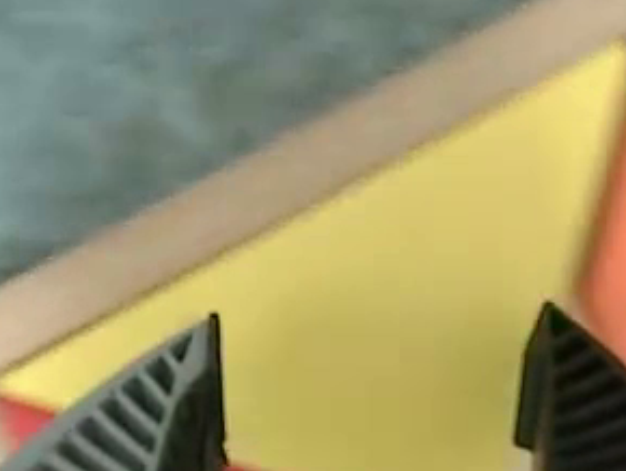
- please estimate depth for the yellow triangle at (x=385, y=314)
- 0.132 metres or so.
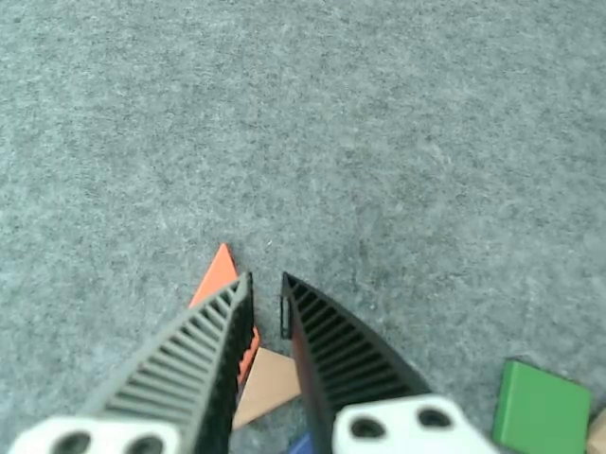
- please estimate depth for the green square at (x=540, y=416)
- 0.181 metres or so.
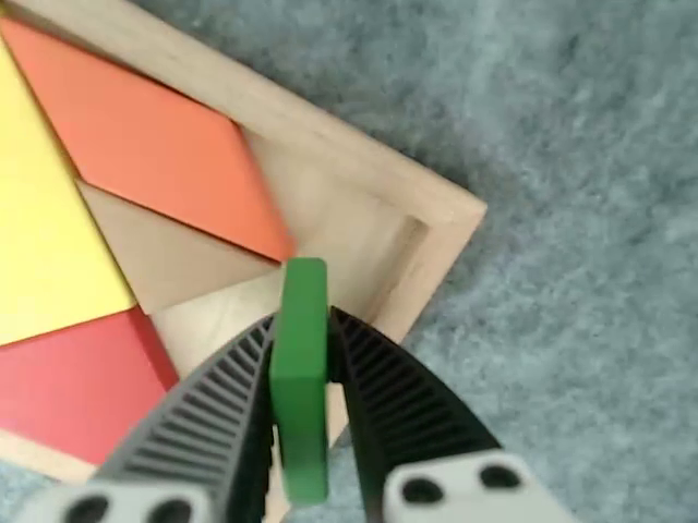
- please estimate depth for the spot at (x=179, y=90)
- 0.103 metres or so.
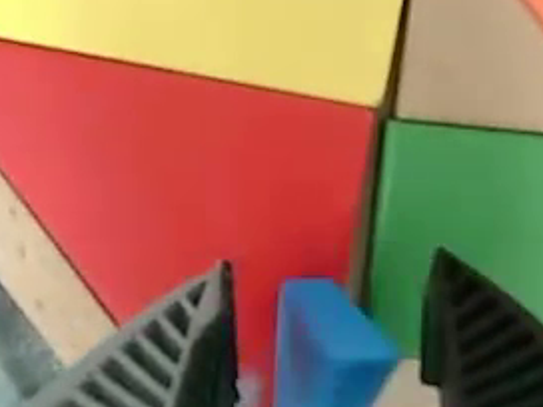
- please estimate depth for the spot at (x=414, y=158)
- 0.132 metres or so.
